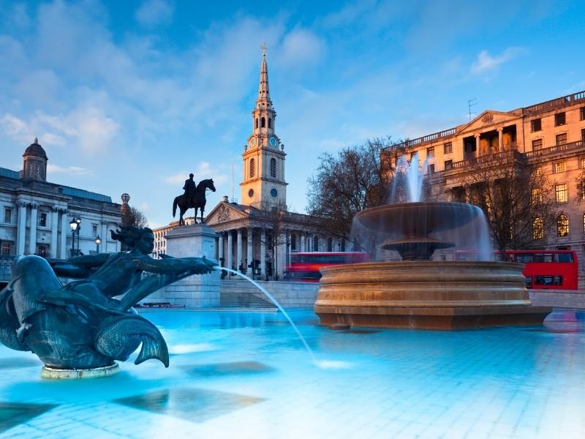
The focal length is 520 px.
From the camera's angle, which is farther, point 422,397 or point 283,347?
point 283,347

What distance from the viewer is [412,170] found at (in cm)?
2302

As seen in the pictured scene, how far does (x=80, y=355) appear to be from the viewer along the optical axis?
5.66m

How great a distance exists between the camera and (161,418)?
12.8 ft

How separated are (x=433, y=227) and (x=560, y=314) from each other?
6.97 meters

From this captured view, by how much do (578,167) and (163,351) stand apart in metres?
48.6

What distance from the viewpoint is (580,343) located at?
8750mm

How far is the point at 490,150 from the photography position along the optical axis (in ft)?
173

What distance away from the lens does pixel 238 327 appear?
12977 millimetres

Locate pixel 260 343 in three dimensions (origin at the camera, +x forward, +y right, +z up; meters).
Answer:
(9.16, -0.56, -2.19)

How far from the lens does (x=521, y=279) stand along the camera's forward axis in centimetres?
1231

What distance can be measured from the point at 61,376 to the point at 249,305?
21446 millimetres

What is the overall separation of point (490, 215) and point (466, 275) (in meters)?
28.1

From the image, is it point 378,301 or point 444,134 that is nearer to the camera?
point 378,301

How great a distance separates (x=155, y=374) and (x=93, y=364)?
0.68 metres

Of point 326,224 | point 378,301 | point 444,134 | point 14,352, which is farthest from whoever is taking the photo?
point 444,134

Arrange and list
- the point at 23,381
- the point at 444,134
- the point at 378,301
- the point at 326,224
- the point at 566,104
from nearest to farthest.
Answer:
the point at 23,381 → the point at 378,301 → the point at 326,224 → the point at 566,104 → the point at 444,134

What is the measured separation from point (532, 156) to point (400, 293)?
42.6 m

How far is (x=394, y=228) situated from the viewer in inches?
627

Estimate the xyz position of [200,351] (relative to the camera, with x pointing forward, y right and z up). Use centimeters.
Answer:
(811, -144, -207)

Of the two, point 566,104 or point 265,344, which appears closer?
point 265,344

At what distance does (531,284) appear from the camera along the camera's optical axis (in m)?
31.2

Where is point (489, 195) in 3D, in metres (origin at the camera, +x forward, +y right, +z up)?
(36.38, 13.85, 1.67)
